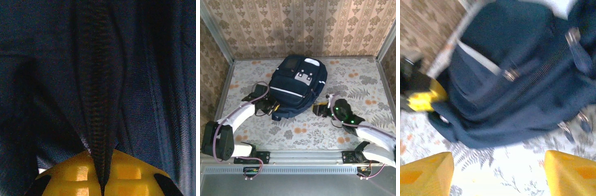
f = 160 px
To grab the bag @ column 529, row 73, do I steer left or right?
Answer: right
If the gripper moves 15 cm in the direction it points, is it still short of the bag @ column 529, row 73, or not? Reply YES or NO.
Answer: NO
